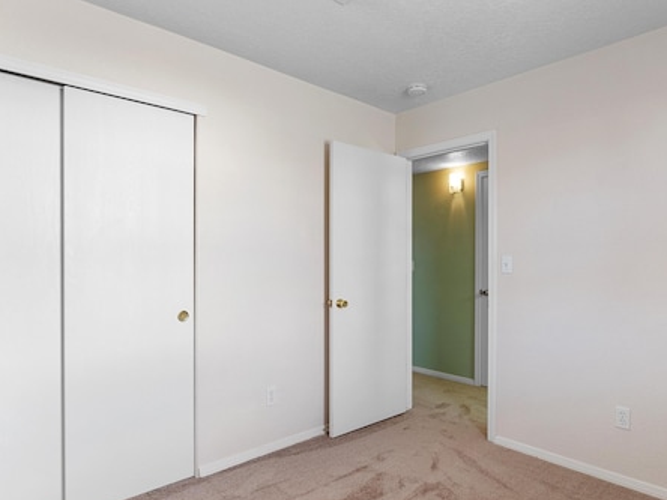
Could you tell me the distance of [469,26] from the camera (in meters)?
2.34

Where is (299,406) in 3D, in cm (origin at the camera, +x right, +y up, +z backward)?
(-23, -109, -309)

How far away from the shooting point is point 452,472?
2.55m

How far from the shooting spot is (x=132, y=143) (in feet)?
7.92

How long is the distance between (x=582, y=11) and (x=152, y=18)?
2.18m

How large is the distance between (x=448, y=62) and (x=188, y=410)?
2597mm

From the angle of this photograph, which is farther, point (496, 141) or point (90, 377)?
point (496, 141)

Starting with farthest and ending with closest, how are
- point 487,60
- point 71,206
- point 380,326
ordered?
point 380,326 > point 487,60 > point 71,206

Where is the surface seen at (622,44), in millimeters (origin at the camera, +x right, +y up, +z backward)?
(1624, 1151, -2441)

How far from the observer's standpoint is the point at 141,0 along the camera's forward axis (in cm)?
225

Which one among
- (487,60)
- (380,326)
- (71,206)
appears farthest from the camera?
(380,326)

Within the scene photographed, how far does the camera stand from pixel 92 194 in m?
2.29

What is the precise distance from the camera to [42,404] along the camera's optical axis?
2.14m

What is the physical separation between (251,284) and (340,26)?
1.58m

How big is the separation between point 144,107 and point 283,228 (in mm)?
1069

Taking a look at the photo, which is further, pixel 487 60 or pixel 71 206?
pixel 487 60

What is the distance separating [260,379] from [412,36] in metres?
2.24

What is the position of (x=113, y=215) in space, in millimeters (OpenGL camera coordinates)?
(-1115, 173, -2347)

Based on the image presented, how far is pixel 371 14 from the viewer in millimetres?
2264

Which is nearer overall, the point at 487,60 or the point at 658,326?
the point at 658,326

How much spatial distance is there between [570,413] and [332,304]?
1.66m

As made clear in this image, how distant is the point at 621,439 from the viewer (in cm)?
239

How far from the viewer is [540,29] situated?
234 centimetres
